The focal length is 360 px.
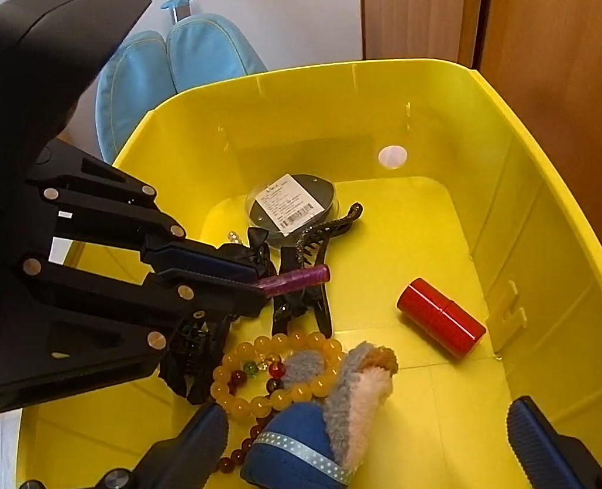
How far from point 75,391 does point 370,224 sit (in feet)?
0.789

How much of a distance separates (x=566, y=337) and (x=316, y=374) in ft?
0.432

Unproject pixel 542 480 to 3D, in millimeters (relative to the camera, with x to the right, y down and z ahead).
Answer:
(63, 62, 63)

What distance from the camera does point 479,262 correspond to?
233mm

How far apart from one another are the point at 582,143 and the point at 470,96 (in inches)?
3.60

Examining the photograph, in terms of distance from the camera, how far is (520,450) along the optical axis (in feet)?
0.263

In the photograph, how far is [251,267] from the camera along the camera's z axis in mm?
178

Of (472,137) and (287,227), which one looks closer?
(472,137)

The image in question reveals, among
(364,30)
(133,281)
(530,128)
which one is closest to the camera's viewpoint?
(133,281)

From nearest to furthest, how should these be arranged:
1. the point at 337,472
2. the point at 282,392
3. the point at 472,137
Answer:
1. the point at 337,472
2. the point at 282,392
3. the point at 472,137

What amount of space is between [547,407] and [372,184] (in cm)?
23.3

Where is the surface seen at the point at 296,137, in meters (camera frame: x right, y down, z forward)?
(-0.006, -0.089, 0.288)

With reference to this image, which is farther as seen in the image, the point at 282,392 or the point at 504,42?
the point at 504,42

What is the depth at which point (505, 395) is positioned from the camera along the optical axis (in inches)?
6.97

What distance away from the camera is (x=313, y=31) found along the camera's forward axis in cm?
95.7

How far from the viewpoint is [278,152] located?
0.299 metres

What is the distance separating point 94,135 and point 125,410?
4.251 ft

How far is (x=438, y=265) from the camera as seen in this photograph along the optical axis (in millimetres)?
248

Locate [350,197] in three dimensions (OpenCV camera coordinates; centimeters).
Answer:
(4.2, -4.1, 30.7)

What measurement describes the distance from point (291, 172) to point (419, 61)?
0.469 ft

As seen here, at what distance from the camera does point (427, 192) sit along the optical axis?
0.298 m

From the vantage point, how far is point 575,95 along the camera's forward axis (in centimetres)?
19.1
